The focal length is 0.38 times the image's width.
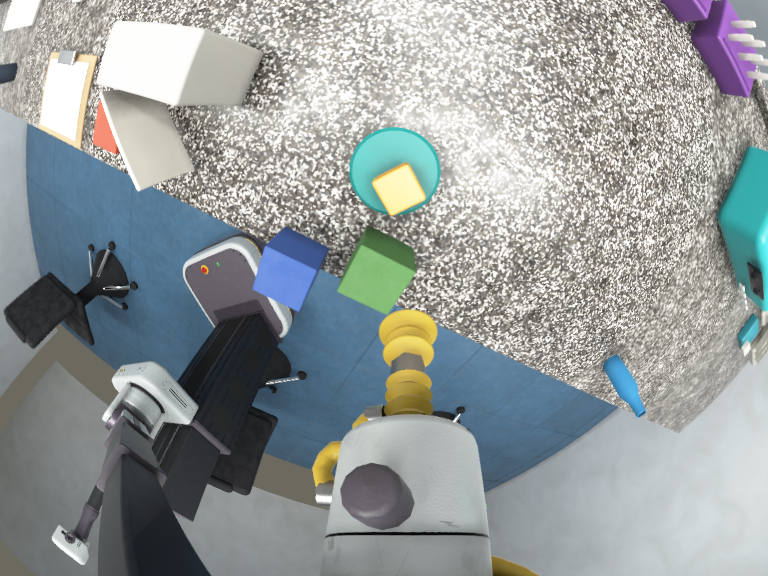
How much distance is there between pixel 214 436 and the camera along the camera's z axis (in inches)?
32.40

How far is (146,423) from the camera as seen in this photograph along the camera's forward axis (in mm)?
649

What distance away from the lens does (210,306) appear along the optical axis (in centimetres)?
134.0

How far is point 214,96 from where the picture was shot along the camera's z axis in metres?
0.290

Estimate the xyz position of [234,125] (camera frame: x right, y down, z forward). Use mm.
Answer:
(-252, -274, 392)

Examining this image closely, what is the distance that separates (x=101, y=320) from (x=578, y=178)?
3503 millimetres

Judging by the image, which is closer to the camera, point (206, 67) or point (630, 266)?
point (206, 67)

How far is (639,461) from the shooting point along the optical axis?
61.48 inches

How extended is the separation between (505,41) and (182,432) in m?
1.312

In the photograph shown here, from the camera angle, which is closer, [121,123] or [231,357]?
[121,123]

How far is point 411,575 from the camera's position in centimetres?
3.3

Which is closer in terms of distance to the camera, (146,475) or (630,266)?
(146,475)

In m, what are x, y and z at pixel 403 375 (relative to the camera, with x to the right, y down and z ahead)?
(0.007, 0.029, 0.094)

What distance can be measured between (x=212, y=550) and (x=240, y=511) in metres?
0.846

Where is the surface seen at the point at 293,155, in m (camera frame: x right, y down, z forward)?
(-0.146, -0.214, 0.421)

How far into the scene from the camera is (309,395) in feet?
6.711

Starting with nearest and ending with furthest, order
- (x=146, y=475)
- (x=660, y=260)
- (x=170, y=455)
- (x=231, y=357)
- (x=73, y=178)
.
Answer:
(x=146, y=475)
(x=660, y=260)
(x=170, y=455)
(x=231, y=357)
(x=73, y=178)

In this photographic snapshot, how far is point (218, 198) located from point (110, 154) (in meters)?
0.347

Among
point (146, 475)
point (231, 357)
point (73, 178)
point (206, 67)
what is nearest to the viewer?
point (146, 475)

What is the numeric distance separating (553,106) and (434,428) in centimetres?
50.3

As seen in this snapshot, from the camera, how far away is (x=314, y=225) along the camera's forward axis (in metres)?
0.484

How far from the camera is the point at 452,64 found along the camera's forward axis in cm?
33.4

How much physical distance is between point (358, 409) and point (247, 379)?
47.23 inches
